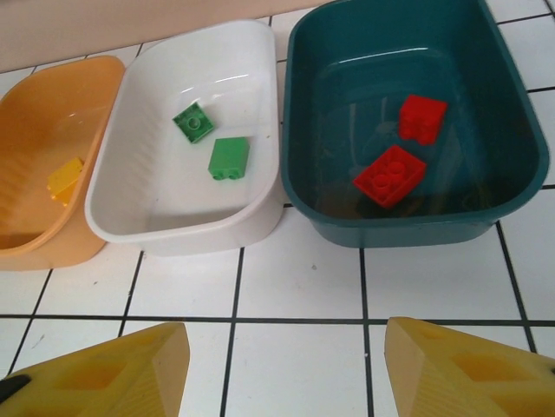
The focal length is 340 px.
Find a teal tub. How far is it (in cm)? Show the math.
Pixel: (390, 230)
Edge pixels: (284, 124), (538, 124)
Size in pixels = 538 - 284 = 254 px
Physical size: about 16.5 cm
Distance from the camera = focal length * physical size / size in pixels = 340 * 16.5 / 254 = 22.1 cm
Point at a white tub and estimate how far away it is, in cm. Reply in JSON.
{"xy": [173, 230], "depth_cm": 24.1}
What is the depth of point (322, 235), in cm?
26.7
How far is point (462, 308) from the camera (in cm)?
23.0
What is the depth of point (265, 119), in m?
0.360
